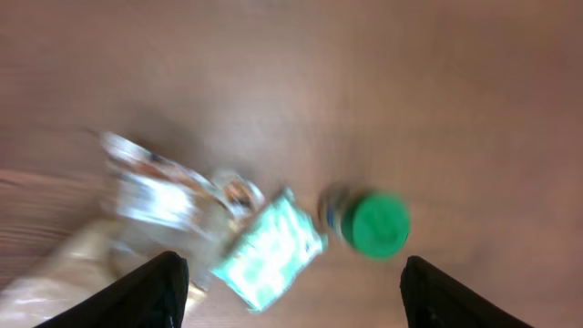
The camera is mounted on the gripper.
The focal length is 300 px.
Side to side, the width of the pale green tissue packet located at (280, 244) is about 7 cm.
The overall length of the pale green tissue packet located at (280, 244) works out to 11 cm.
Looking through the camera, the pale green tissue packet located at (280, 244) is about 32 cm away.
